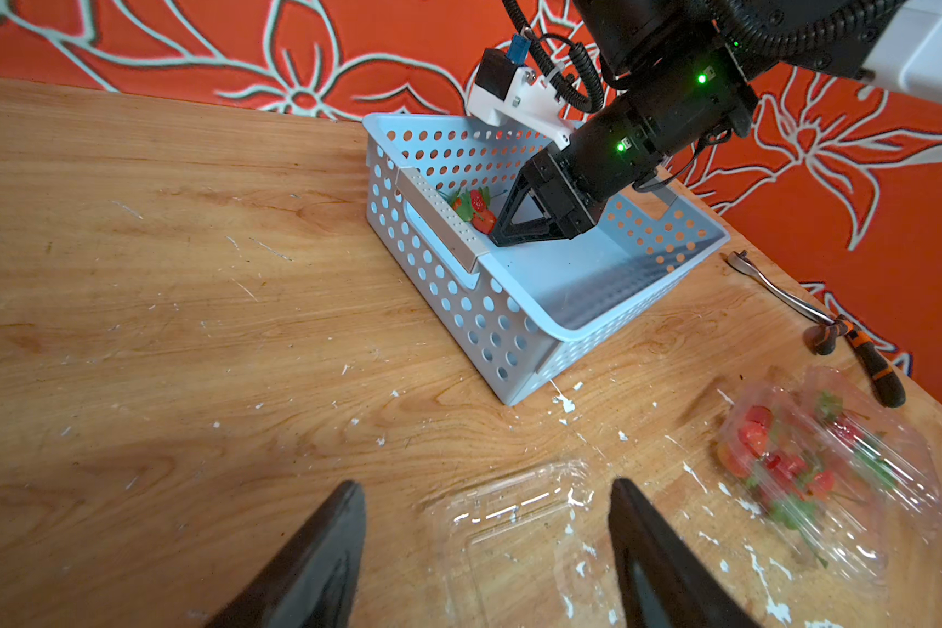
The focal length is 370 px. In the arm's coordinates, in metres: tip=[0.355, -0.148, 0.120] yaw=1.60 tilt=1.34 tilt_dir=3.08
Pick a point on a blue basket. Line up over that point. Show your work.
Blue basket: at (530, 302)
Spot straight below the gripper: (408, 596)
Gap right in the image ≈ 0.032 m
Gap up in the image ≈ 0.101 m
Image right, in the arm's axes = (cos(yaw), sin(yaw)) = (cos(1.60), sin(1.60)) = (-0.029, 1.000)
Image up, in the arm's axes = (-sin(yaw), cos(yaw)) = (-1.000, -0.029)
Move = gap right × image right + gap up × image up = 0.032 × (-0.029, 1.000) + 0.101 × (-1.000, -0.029) = (-0.102, 0.029) m
Goal = tip + move = (0.355, -0.148) + (-0.102, 0.029) = (0.253, -0.119) m
Distance to move = √((-0.102)² + 0.029²) = 0.106 m
Lined up before the move (within 0.02 m)? 0.106 ≥ 0.02, so no
